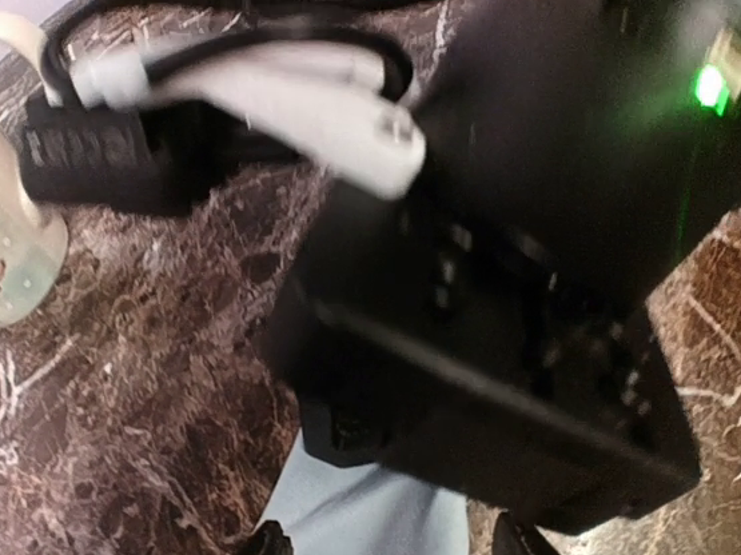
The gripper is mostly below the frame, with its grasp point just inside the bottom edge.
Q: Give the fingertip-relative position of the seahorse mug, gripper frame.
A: 17 cm to the left, 5 cm up and 9 cm forward
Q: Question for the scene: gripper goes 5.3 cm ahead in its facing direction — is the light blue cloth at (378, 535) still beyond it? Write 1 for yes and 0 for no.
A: 0
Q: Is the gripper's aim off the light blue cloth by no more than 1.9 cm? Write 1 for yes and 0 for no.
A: 0
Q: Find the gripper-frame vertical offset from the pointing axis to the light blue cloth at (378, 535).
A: 4 cm down
